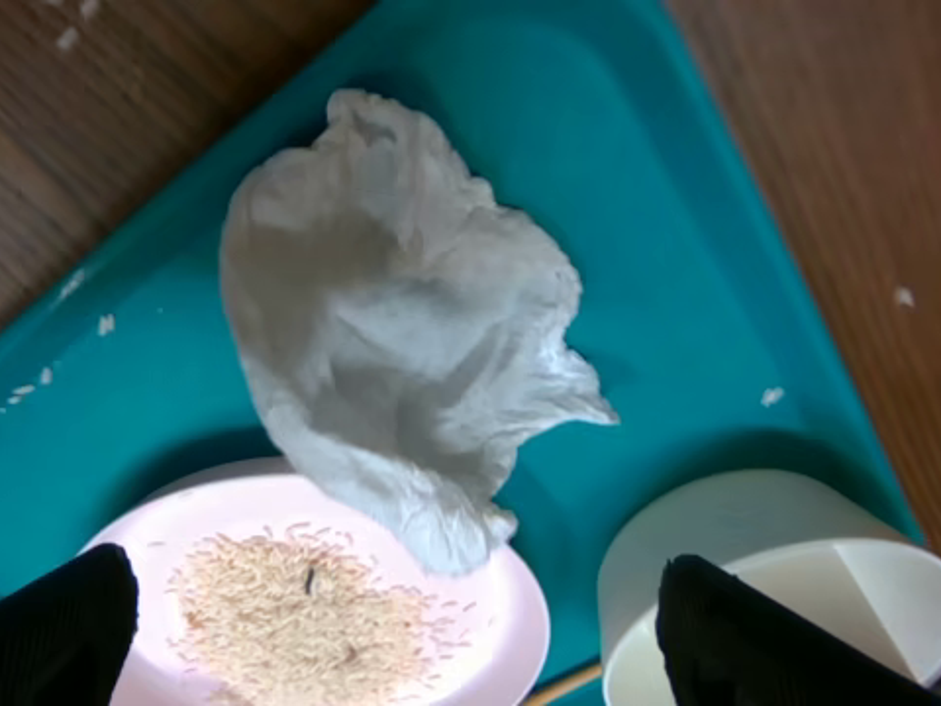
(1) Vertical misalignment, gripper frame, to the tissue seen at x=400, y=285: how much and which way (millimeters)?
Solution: 11 millimetres up
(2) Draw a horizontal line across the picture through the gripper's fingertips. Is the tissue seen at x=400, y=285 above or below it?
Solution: above
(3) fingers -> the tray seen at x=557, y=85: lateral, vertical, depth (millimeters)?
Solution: 41 millimetres right / 62 millimetres up / 105 millimetres forward
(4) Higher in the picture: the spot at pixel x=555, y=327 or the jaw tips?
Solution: the spot at pixel x=555, y=327
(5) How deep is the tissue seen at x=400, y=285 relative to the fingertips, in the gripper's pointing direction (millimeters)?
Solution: 98 millimetres
